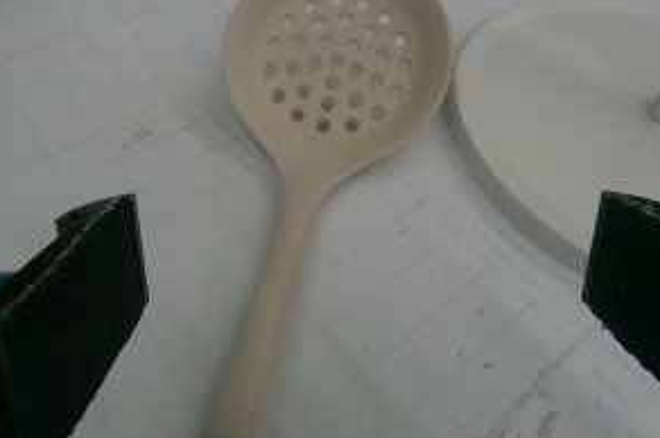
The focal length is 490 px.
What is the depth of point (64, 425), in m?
0.069
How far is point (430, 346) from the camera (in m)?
0.174
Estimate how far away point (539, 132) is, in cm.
22.4
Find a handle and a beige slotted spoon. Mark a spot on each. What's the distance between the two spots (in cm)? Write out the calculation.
Handle: at (254, 335), depth ≈ 17.2 cm
Beige slotted spoon: at (337, 48), depth ≈ 22.8 cm
Offset across the image ≈ 12.1 cm
Depth offset = 22.8 - 17.2 = 5.6 cm
Total distance = √(offset across the image² + depth offset²) = √(12.1² + 5.6²) = 13.3 cm
